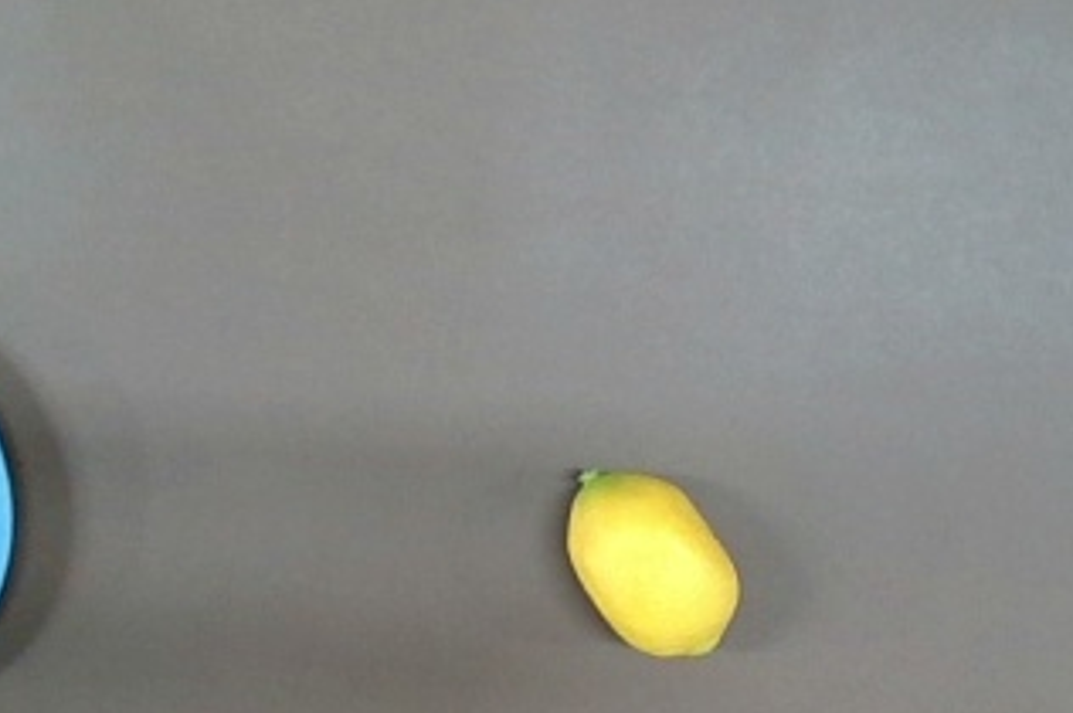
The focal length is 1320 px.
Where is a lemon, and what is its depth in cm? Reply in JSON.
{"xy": [653, 565], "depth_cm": 54.6}
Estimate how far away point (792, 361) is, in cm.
58.0
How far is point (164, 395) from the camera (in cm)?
59.7
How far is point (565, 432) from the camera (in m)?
0.59
